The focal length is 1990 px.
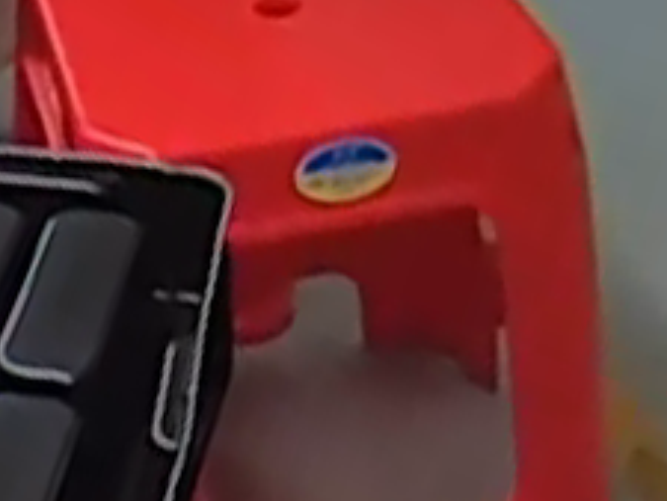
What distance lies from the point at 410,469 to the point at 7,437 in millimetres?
1220

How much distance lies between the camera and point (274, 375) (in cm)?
157.1

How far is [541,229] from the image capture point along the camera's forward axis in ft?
4.091

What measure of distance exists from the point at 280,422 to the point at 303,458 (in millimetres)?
38

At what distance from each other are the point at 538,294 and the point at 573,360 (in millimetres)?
52

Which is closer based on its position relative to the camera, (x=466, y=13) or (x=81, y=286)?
(x=81, y=286)

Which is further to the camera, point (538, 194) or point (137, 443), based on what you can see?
point (538, 194)

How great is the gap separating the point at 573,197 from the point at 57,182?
0.766 meters

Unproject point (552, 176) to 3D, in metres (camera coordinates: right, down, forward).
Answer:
(0.132, -0.045, 1.229)

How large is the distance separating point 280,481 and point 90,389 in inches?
46.21

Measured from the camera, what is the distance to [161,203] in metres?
0.528

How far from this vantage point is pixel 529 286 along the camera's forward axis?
4.208 feet

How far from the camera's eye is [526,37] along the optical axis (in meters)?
1.245

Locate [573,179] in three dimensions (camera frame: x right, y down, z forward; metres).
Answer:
(0.147, -0.044, 1.248)

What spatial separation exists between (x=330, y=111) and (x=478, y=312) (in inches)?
15.48

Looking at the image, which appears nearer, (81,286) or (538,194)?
(81,286)

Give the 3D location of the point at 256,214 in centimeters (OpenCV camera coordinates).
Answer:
(-4.5, -2.1, 117.4)

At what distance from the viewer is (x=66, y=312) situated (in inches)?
18.32

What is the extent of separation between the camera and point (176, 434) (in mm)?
446

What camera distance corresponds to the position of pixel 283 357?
1591mm

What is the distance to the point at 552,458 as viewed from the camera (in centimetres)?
130.7
